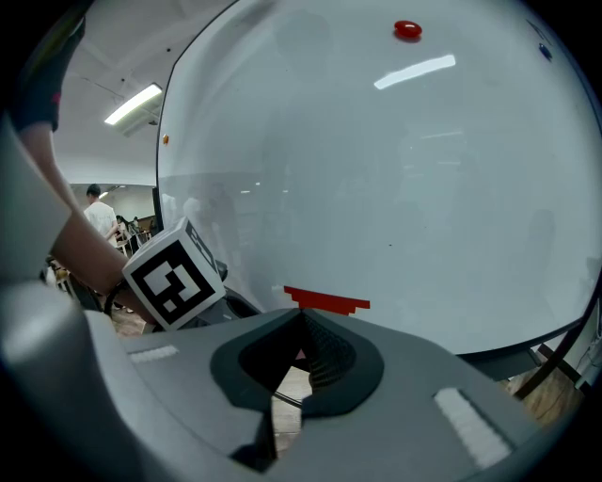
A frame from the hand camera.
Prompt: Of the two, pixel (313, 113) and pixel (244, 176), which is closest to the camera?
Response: pixel (313, 113)

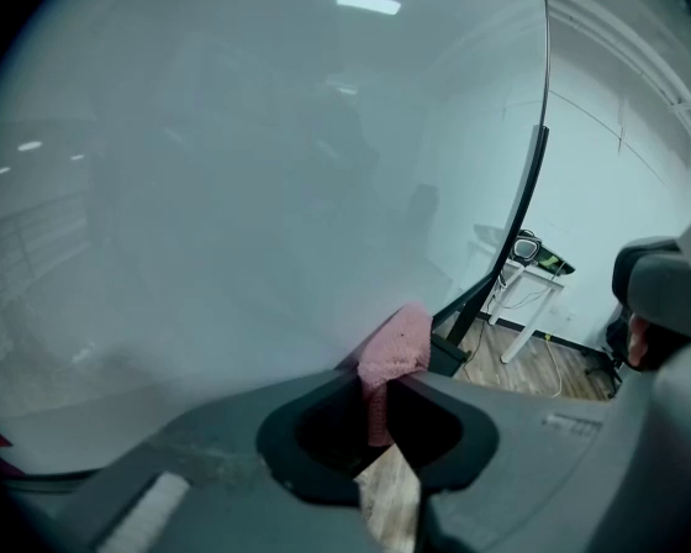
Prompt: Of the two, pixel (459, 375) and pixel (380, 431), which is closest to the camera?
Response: pixel (380, 431)

